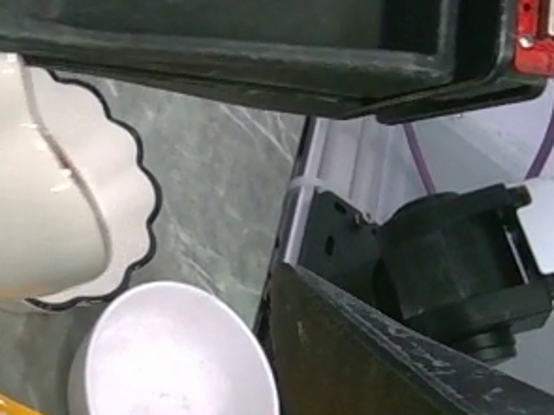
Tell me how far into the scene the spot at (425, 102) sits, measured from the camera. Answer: about 166 millimetres
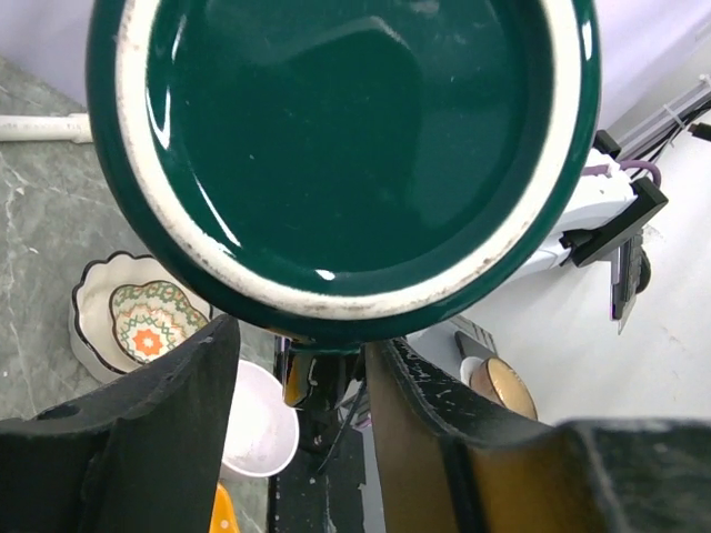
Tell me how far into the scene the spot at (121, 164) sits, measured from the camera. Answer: about 82 millimetres
